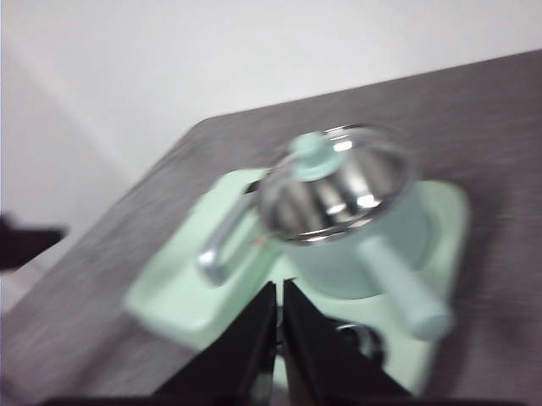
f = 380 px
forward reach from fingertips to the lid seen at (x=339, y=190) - 222 millimetres.
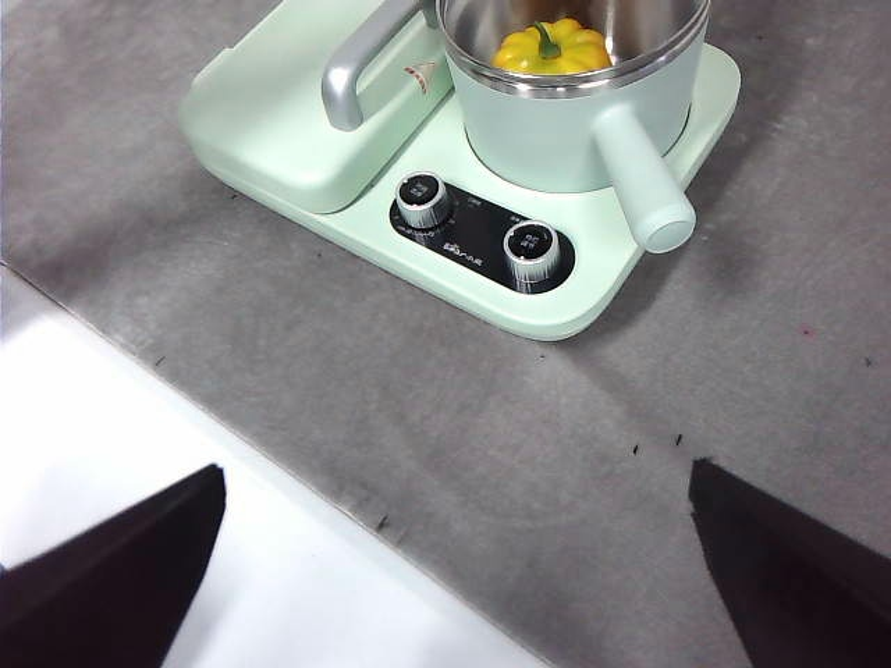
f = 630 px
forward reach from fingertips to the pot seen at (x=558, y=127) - 270 millimetres.
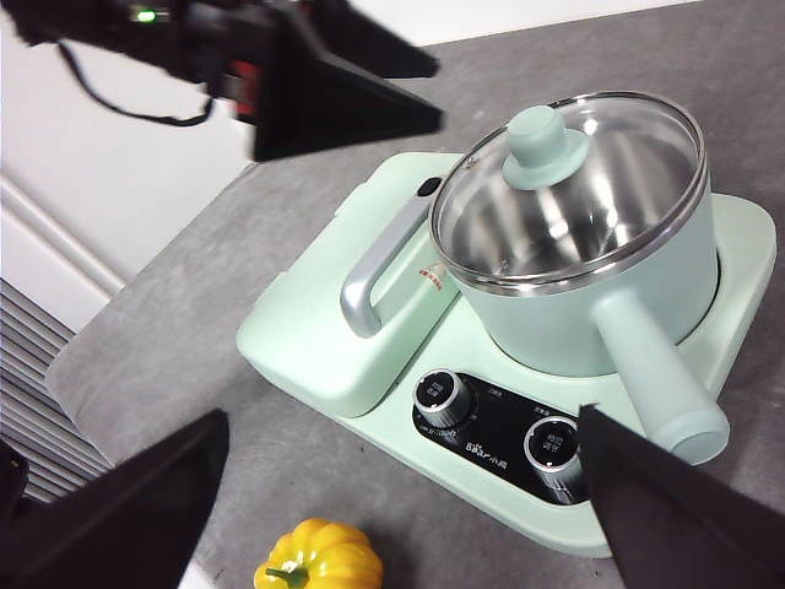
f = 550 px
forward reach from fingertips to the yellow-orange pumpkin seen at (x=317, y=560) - 152 millimetres.
